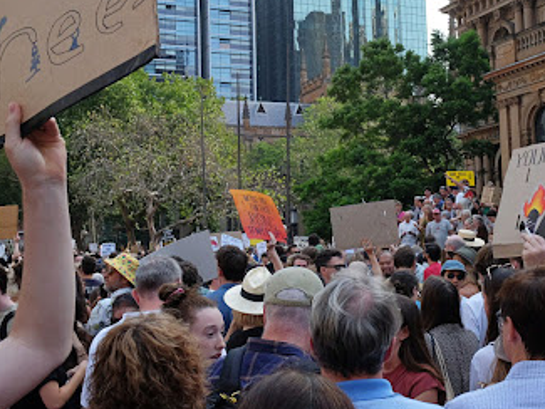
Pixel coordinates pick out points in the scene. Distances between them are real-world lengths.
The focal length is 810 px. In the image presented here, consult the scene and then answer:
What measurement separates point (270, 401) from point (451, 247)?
8.06 meters

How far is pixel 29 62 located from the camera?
7.71 feet

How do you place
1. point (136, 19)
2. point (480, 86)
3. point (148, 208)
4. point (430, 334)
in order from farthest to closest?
point (148, 208) > point (480, 86) > point (430, 334) > point (136, 19)

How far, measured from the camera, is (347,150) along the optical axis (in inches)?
1575

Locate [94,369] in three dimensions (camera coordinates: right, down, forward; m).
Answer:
(-0.65, 0.61, 3.09)

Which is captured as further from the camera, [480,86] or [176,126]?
[176,126]

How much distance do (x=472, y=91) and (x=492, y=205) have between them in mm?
13914

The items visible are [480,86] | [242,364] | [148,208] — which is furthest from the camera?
[148,208]

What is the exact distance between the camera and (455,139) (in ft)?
134

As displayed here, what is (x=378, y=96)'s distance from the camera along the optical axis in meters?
41.0

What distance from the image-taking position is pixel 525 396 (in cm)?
310

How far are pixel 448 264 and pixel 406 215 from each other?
63.5ft

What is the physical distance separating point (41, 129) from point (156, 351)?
1.03 m

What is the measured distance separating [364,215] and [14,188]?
161ft

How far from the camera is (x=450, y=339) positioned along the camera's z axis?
5.50 metres

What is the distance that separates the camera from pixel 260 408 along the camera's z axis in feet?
7.50

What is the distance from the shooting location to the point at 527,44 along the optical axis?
31915 mm

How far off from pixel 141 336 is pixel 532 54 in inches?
1219

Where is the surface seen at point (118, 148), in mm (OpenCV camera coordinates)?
(-9000, -3328, 48101)

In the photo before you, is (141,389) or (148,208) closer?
(141,389)

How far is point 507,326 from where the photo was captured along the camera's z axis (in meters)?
3.36

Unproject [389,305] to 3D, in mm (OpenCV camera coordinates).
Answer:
(466, 401, 3192)

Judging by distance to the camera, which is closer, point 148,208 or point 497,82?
point 497,82
